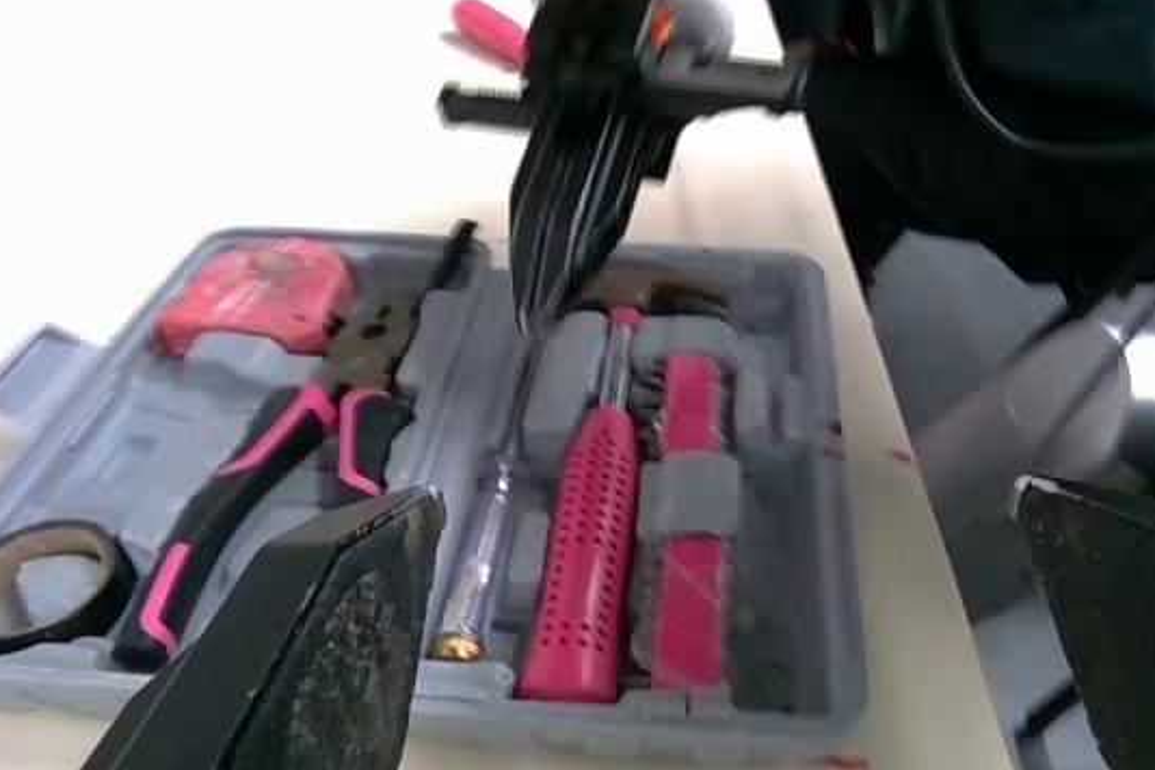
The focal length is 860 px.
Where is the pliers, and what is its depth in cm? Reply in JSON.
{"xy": [236, 496], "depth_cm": 23.9}
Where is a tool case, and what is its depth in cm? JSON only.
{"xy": [109, 409], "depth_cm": 27.0}
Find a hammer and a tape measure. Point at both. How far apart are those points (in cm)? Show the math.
Hammer: at (587, 556), depth ≈ 22.4 cm
Tape measure: at (251, 295), depth ≈ 30.5 cm
Offset across the image ≈ 15.1 cm
Depth offset = 30.5 − 22.4 = 8.1 cm
Distance = √(offset across the image² + depth offset²) = √(15.1² + 8.1²) = 17.1 cm
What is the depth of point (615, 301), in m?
0.30
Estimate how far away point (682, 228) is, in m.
0.37
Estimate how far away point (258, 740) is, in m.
0.06
